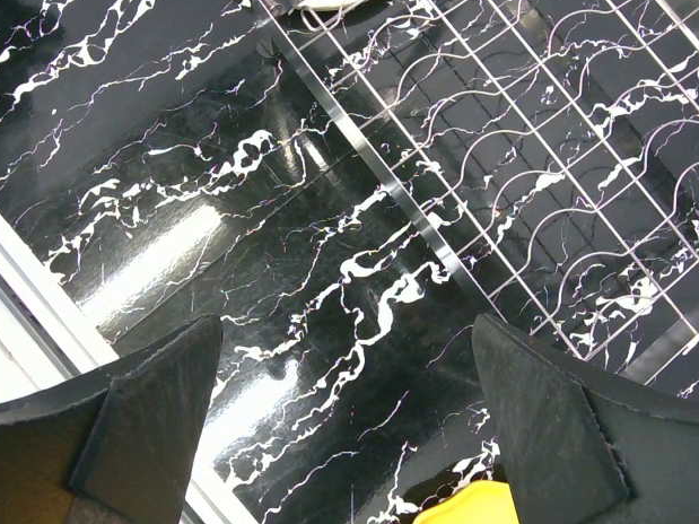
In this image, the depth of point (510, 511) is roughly 316 mm.
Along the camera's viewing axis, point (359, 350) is 347 mm out.
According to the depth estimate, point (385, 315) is 352 mm from the camera.
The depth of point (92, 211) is 349 mm.
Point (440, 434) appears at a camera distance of 341 mm.
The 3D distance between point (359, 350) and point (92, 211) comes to 238 mm.
